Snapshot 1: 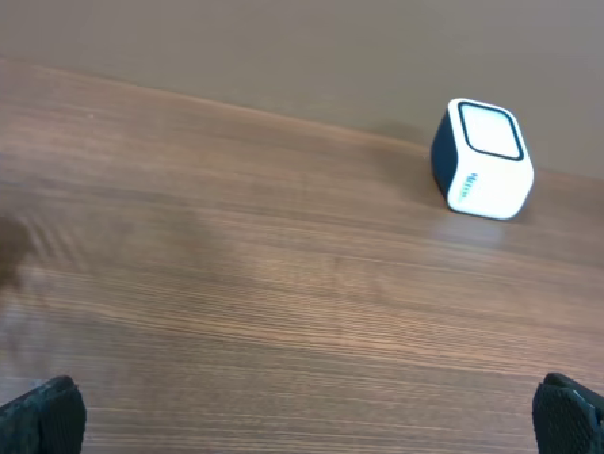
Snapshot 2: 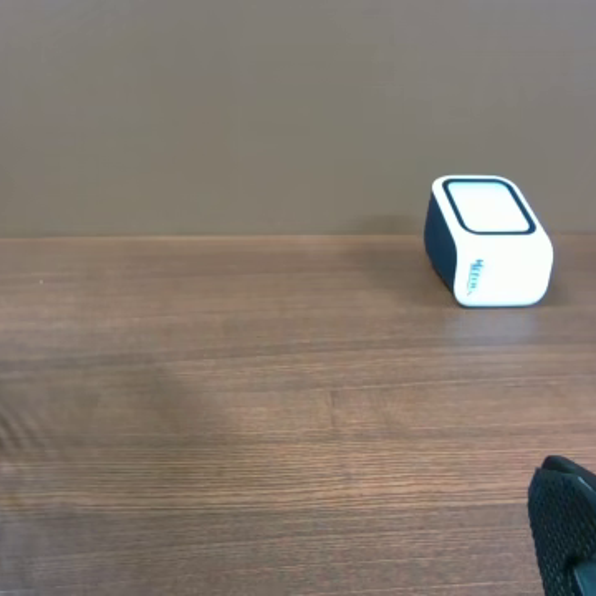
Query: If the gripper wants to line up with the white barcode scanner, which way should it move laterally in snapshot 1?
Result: Right
